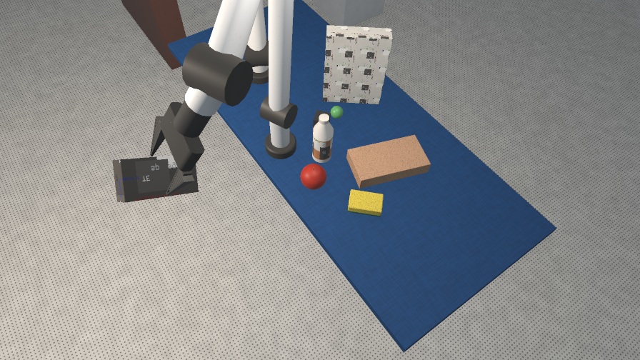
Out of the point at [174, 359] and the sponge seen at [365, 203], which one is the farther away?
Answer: It would be the point at [174, 359].
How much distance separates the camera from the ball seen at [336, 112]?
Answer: Its depth is about 1.45m.
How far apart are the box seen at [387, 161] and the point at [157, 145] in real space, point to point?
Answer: Roughly 0.71m in a straight line.
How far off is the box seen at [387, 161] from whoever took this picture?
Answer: 1.34m.
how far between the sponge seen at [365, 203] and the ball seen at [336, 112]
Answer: ~0.36m
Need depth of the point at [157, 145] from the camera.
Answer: Roughly 0.88m.
